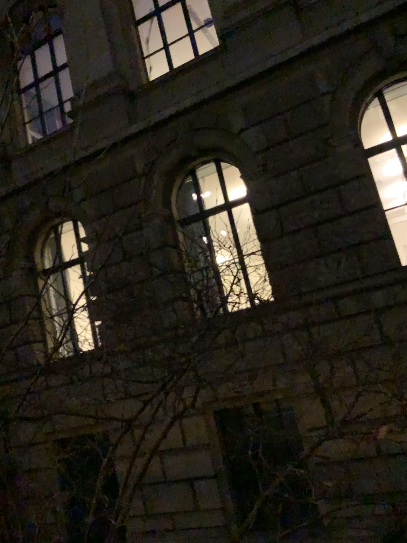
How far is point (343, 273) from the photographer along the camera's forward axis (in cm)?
154

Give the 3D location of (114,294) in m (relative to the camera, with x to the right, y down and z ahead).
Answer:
(-0.23, 0.08, 1.21)

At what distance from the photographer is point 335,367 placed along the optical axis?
5.20 feet

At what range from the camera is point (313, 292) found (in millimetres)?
1313

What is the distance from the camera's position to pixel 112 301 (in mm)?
1201

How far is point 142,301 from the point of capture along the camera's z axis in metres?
1.25

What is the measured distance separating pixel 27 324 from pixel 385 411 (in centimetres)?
95

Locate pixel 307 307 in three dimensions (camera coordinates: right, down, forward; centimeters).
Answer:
(27, 11, 115)

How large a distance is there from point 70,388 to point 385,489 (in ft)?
4.80

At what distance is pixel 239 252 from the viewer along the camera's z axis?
3.69ft

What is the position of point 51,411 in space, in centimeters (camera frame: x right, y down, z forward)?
(-45, 44, 136)

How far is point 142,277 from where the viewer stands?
1.25m

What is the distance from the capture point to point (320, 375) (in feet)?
5.22

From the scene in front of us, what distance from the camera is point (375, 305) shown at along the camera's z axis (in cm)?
143
